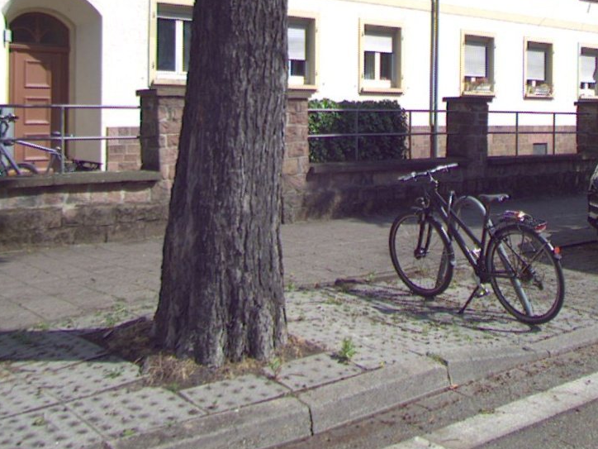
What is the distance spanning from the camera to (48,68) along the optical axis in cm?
1508

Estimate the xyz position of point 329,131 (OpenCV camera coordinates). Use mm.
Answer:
(437, -1255, 11386)

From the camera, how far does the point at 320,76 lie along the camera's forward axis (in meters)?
18.1

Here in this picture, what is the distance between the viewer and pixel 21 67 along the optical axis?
48.5 ft

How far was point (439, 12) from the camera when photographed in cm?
2014

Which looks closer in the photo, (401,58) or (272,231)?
(272,231)

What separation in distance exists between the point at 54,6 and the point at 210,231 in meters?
7.59

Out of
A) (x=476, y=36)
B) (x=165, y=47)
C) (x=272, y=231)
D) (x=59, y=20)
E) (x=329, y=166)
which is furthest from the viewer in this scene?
(x=476, y=36)

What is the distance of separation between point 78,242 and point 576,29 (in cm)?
1965

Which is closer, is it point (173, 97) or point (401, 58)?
point (173, 97)

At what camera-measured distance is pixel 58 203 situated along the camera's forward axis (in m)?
8.50

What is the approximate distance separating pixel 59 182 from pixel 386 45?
493 inches

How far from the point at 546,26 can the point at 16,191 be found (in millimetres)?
18631

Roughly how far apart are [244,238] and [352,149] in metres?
3.39

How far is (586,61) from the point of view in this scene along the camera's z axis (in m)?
24.8

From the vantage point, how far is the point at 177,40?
52.7ft

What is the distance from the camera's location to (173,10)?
1588cm

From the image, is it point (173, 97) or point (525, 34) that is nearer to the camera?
point (173, 97)

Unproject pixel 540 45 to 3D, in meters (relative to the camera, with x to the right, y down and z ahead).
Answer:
(7.07, -5.01, 23.30)

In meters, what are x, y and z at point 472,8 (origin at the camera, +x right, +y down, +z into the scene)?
(4.61, -5.48, 21.08)

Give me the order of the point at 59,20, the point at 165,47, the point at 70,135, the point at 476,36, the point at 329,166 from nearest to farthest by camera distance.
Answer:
the point at 70,135 < the point at 329,166 < the point at 59,20 < the point at 165,47 < the point at 476,36

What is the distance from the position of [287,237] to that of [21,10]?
8.27m

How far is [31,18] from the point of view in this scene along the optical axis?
14.8m
